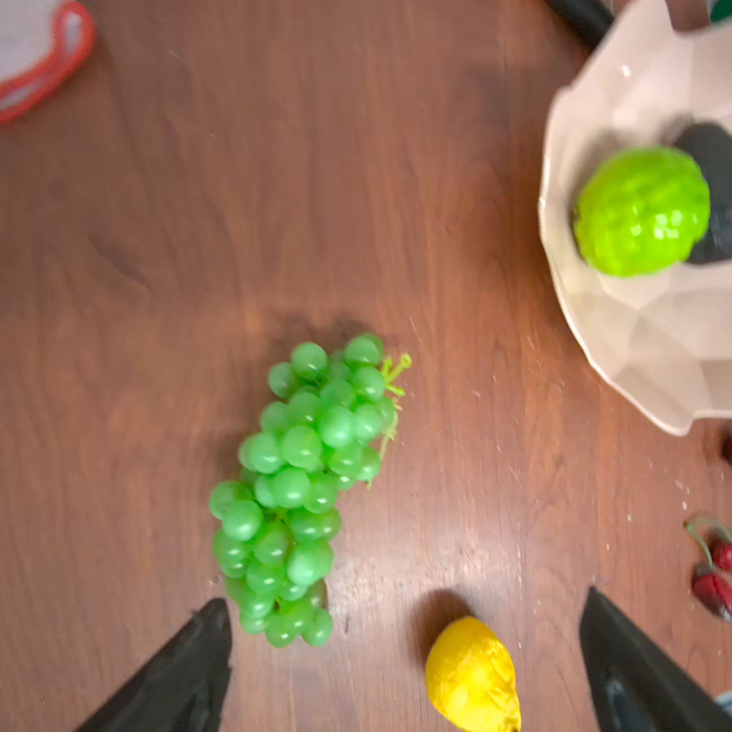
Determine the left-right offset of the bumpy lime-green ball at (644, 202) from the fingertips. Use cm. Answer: right 14.2
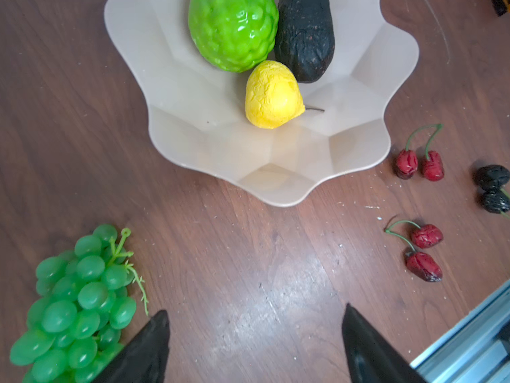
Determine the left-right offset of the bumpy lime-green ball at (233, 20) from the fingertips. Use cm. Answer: left 1.7
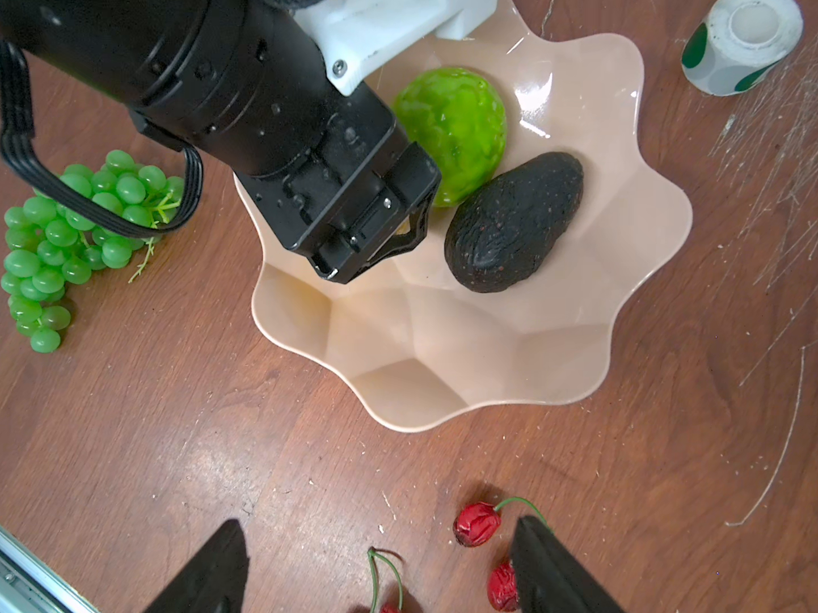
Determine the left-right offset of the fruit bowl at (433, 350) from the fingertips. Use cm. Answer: right 3.7
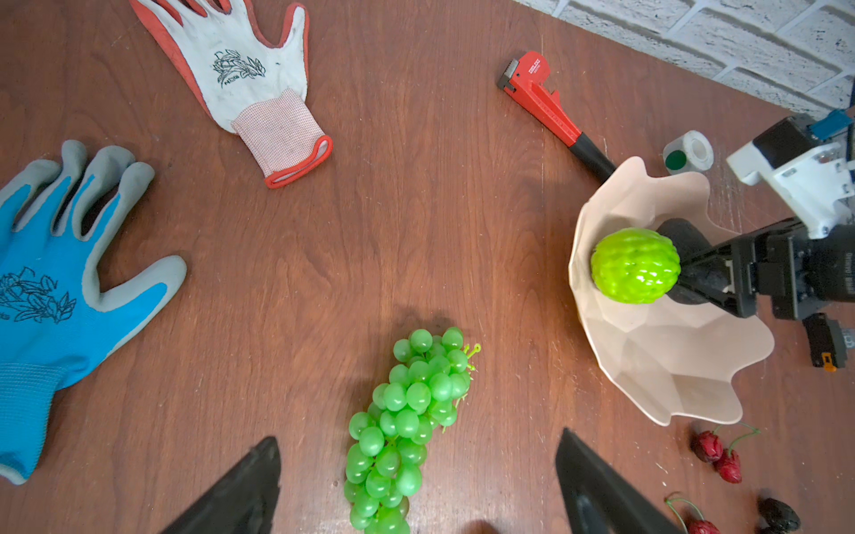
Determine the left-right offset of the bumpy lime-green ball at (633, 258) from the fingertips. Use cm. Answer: right 21.9
